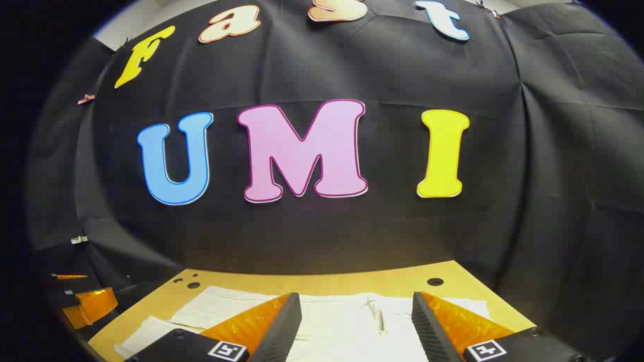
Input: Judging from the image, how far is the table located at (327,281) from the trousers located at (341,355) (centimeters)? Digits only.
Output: 34.2
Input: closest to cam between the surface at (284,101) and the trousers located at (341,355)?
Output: trousers located at (341,355)
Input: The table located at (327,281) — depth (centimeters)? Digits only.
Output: 64.6
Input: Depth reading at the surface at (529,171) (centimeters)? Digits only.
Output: 60.1
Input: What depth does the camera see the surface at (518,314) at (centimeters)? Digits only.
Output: 28.9
